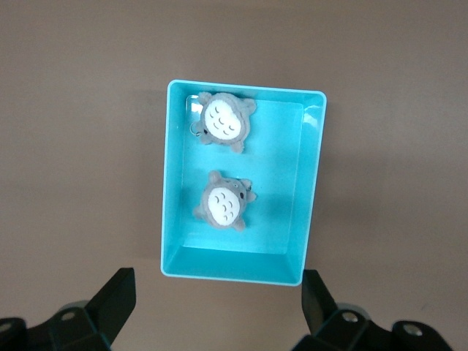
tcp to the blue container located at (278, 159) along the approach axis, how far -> 0.390 metres.
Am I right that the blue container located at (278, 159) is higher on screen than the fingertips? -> Yes.
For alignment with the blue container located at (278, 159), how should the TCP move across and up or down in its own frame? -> Right 0.092 metres and up 0.066 metres.
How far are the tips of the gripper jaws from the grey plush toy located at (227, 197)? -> 0.326 metres.
